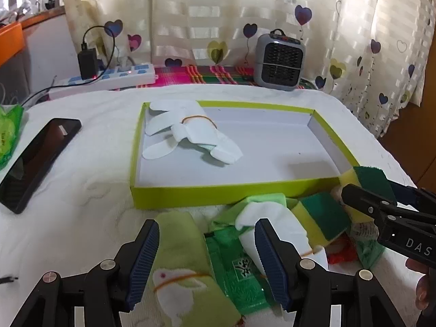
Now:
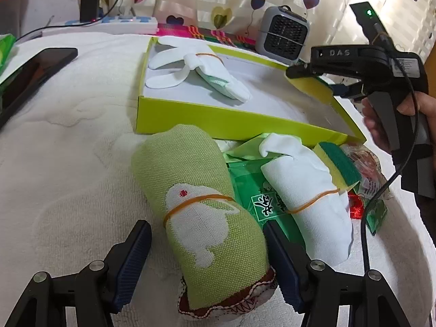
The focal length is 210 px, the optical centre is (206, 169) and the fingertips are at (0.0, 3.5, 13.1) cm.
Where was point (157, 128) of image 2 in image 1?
[152, 206]
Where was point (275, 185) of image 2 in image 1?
[250, 254]
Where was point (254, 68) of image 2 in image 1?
[247, 115]
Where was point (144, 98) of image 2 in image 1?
[135, 188]
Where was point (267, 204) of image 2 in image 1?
[246, 267]
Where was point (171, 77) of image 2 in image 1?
[165, 145]
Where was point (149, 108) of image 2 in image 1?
[141, 194]
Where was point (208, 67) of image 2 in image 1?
[194, 134]
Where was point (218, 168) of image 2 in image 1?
[195, 249]
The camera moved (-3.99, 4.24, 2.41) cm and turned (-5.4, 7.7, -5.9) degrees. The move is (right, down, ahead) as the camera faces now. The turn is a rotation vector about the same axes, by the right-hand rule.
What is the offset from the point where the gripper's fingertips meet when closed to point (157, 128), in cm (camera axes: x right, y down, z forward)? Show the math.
In image 1: (152, 206)
Lens distortion: small
With the camera's turn undone = (152, 206) rotated by (5.4, -7.7, 5.9) degrees = (119, 180)
Shift in y = 180 - 128 = 52 px
Pixels from centre = 180 - 169 = 11 px
Depth = (focal length * move down - pixels from centre * move ahead) / shift = (210 * 4.24 - 11 * 2.41) / 52 = (890.4 - 26.51) / 52 = 863.89 / 52 = 16.6 cm
Right of the camera: about -4.0 cm
Down from the camera: about -3.4 cm
Offset = (right, down, depth) - fingertips = (-4.0, -3.4, 16.6) - (0.0, 3.5, 13.1) = (-4.0, -6.9, 3.5) cm
Between the fingers? no
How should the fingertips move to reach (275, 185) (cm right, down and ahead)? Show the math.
In image 1: (250, 254)
Lens distortion: small
With the camera's turn undone = (250, 254) rotated by (5.4, -7.7, 5.9) degrees = (213, 233)
Shift in x = 213 - 275 = -62 px
Pixels from centre = 213 - 206 = 7 px
Depth = (focal length * move right - pixels from centre * move ahead) / shift = (210 * (-3.99) - 7 * 2.41) / (-62) = (-837.9 - 16.87) / (-62) = -854.77 / (-62) = 13.8 cm
Right of the camera: about 4.8 cm
Down from the camera: about 1.1 cm
Offset = (right, down, depth) - fingertips = (4.8, 1.1, 13.8) - (0.0, 3.5, 13.1) = (4.8, -2.4, 0.7) cm
Between the fingers? no
